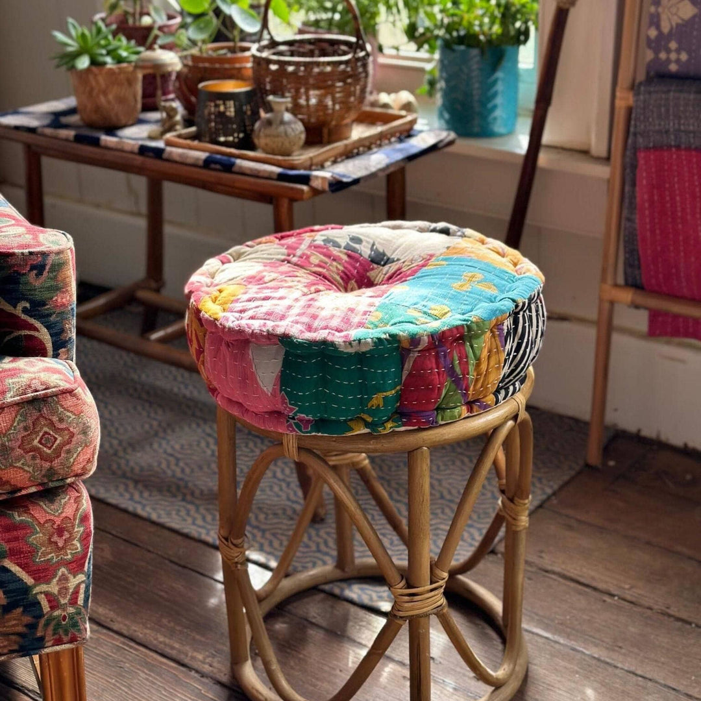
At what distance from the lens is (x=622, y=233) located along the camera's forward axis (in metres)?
1.85

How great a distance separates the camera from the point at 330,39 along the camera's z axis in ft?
6.20

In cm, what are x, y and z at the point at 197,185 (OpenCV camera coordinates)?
(-27, -29, 181)

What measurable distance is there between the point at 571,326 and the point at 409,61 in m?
0.71

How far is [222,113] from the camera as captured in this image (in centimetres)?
179

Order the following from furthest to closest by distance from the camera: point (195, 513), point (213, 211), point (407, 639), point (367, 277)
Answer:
point (213, 211), point (195, 513), point (407, 639), point (367, 277)

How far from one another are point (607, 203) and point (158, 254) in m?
1.09

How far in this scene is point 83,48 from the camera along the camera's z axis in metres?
1.92

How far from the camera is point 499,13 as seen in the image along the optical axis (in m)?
2.05

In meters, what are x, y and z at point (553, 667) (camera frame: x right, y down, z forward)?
(0.28, 0.44, 1.43)

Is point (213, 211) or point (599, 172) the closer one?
point (599, 172)

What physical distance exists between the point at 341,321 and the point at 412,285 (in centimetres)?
12

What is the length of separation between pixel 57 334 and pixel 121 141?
74cm

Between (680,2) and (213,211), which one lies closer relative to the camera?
(680,2)

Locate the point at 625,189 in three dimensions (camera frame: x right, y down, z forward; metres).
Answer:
(0.48, -0.28, 1.79)

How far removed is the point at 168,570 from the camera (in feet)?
5.43

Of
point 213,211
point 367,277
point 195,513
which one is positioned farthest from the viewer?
point 213,211

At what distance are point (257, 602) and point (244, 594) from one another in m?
0.04

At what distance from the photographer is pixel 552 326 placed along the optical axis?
2119 millimetres

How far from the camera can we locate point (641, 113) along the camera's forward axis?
67.1 inches

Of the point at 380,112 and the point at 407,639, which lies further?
the point at 380,112

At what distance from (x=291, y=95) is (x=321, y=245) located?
54 centimetres

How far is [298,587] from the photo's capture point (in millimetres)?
1578
